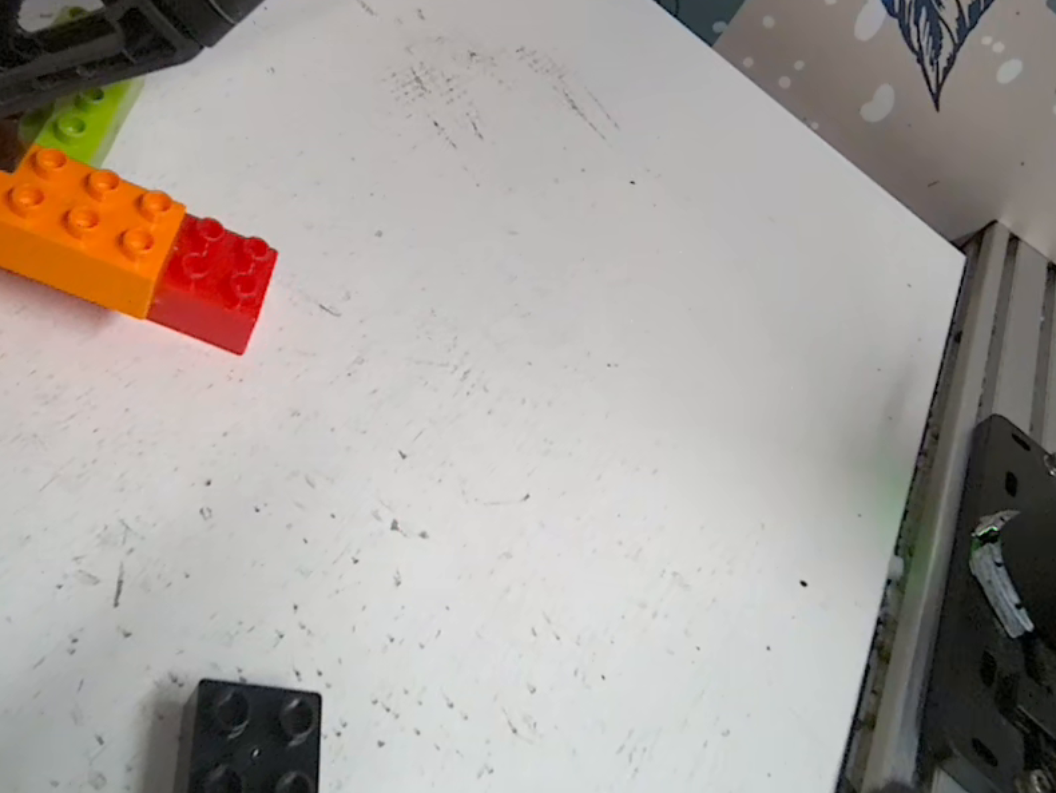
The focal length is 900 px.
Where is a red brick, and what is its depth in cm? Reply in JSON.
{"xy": [222, 272], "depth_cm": 27.5}
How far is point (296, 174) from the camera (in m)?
0.364
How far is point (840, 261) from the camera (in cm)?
49.6
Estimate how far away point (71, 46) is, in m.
0.228
